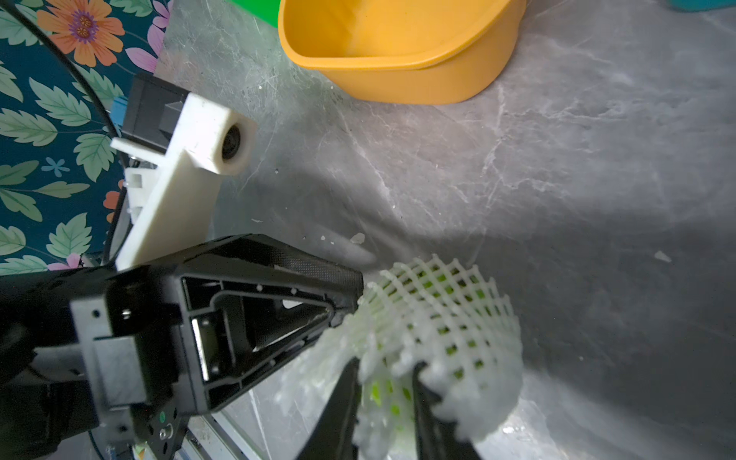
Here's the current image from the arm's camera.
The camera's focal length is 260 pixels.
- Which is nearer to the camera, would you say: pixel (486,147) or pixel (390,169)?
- pixel (486,147)
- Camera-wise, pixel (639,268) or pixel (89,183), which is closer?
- pixel (639,268)
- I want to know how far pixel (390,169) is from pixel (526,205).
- about 9.6 cm
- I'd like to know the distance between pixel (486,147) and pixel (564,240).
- about 7.0 cm
